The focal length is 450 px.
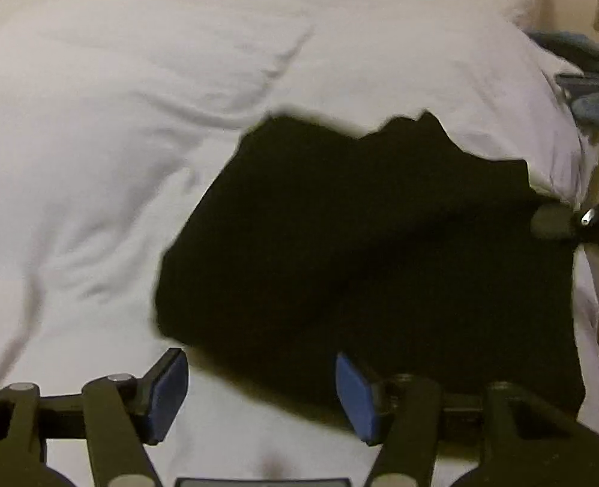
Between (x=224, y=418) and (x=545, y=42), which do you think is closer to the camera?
(x=224, y=418)

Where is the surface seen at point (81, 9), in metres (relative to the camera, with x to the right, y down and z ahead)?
(-0.372, -0.414, 0.640)

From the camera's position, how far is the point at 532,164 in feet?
1.452

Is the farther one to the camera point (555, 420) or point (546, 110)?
point (546, 110)

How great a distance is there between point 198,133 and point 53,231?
0.617 feet

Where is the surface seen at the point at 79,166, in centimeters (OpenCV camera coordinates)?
(-21.3, -7.6, 39.5)

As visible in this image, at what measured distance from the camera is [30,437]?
0.067 meters

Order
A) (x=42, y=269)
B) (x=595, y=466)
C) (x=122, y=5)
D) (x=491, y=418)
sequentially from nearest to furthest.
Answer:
(x=595, y=466) → (x=491, y=418) → (x=42, y=269) → (x=122, y=5)

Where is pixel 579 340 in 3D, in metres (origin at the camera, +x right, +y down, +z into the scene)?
(0.215, 0.072, 0.287)

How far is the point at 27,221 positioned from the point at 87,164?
81 mm

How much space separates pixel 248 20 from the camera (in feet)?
2.177

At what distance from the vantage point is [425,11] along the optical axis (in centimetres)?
65.6

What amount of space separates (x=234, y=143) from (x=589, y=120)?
54.6 cm

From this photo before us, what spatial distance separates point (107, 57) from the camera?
0.503 meters

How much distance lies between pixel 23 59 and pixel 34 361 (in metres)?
0.454

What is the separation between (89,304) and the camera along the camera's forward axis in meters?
0.323

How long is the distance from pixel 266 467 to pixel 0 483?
0.668 feet

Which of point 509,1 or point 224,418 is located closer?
point 224,418

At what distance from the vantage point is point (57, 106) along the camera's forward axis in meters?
0.428

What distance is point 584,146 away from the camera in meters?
0.607

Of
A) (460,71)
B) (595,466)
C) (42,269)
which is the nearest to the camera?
(595,466)

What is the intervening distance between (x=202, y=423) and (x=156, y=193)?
9.20 inches

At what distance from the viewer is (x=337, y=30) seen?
0.633 meters
